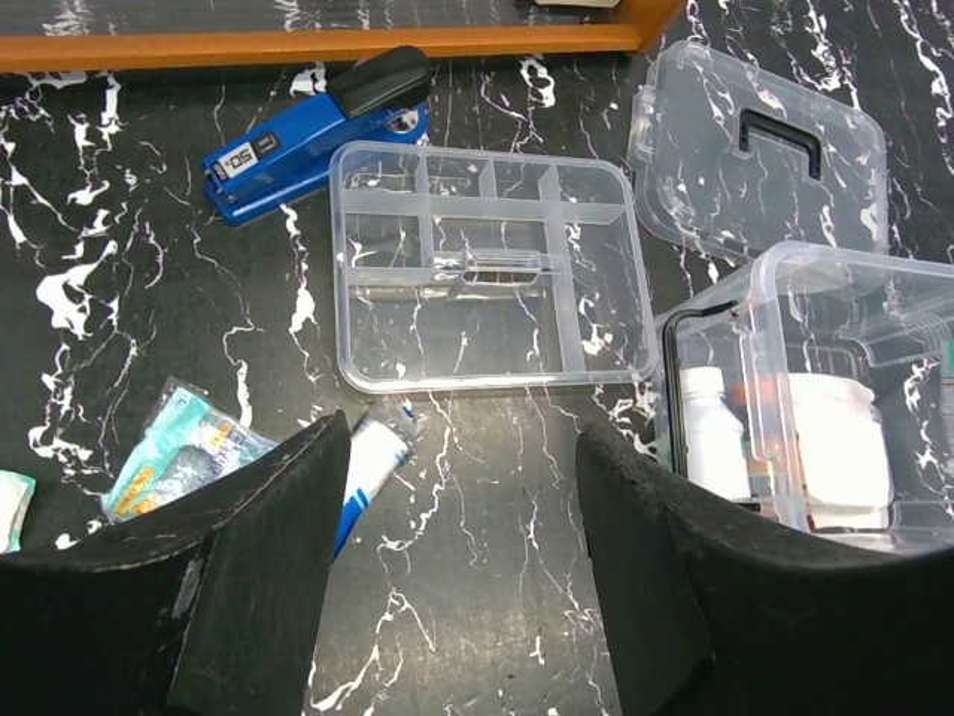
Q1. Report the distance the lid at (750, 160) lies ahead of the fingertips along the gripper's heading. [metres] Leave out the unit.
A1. 0.354

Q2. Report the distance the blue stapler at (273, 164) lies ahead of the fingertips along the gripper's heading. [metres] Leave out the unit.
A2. 0.212

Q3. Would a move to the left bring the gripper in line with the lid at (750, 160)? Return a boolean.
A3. False

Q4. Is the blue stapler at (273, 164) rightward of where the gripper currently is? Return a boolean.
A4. False

